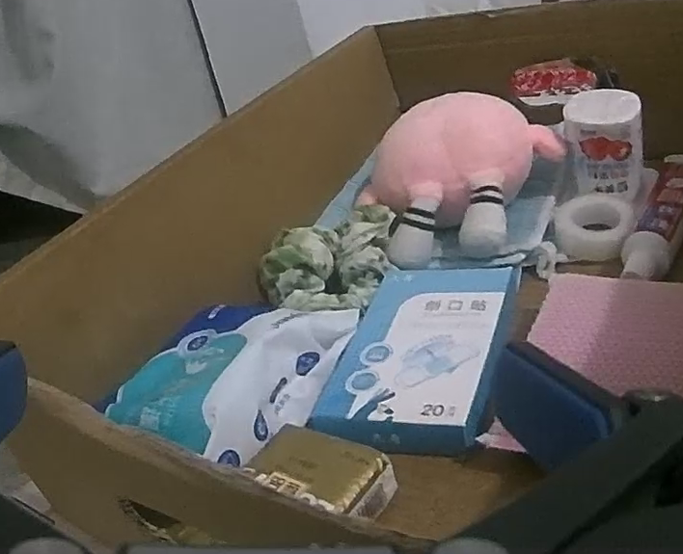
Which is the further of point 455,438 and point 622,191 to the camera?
point 622,191

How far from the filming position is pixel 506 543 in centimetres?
6.7

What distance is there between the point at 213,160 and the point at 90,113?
43.30 inches

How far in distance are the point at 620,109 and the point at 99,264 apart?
0.961 feet

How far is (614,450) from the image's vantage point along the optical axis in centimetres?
8.2

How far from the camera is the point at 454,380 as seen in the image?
30.8 cm

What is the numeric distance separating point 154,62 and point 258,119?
1141mm

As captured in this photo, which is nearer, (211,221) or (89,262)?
(89,262)

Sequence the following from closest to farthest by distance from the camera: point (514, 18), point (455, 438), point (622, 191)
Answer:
point (455, 438), point (622, 191), point (514, 18)

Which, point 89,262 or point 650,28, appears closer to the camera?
point 89,262

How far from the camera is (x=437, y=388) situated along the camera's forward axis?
307mm

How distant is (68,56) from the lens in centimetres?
129.9

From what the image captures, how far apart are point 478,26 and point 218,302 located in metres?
0.261

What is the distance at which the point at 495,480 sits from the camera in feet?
0.919

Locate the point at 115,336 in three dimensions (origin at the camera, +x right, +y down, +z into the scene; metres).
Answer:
(-0.104, 0.029, 0.328)

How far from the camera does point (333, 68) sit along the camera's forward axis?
466mm

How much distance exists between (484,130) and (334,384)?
0.175 metres

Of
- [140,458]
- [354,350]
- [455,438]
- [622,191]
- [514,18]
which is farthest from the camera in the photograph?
[514,18]

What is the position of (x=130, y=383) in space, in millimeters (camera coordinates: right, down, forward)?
(-95, 50, 322)

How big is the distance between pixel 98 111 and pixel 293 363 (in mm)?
1195

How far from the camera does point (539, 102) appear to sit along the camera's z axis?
0.470 metres

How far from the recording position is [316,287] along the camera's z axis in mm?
398

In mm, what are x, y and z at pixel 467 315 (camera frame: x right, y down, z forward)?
(60, 19, 343)
